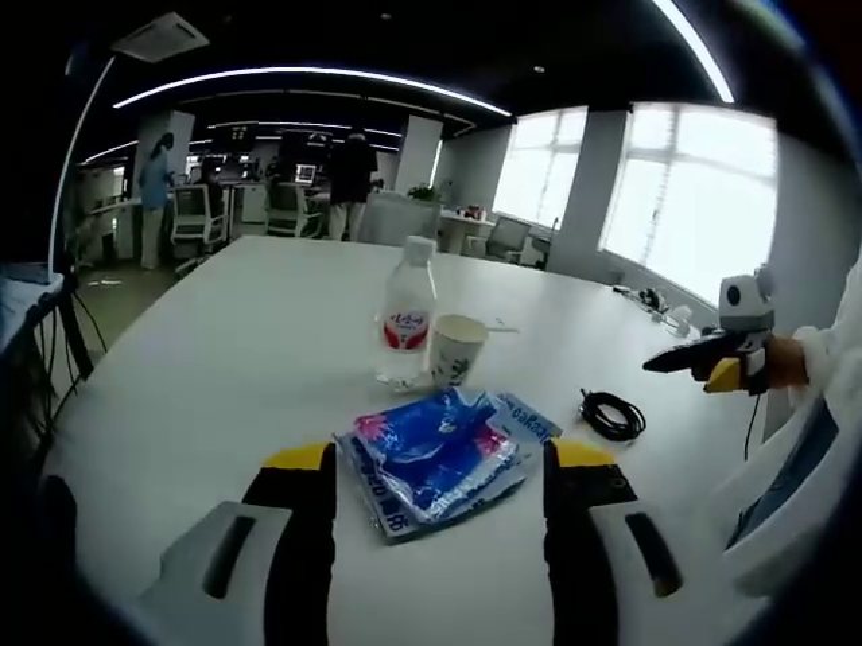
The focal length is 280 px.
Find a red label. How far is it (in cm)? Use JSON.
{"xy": [404, 316], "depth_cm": 28.0}
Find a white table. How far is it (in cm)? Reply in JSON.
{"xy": [202, 364], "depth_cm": 26.3}
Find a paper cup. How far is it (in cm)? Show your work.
Pixel: (459, 350)
Edge pixels: (430, 348), (477, 355)
Apparent size = √((477 − 430)² + (355 − 348)²) = 48 px
True size ≈ 5.4 cm
Depth = focal length × true size / apparent size = 280 × 5.4 / 48 = 31.5 cm
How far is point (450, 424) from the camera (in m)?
0.245
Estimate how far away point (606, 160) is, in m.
2.301
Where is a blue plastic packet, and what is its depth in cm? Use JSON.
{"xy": [431, 458], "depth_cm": 20.5}
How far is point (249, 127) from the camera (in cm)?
214.2
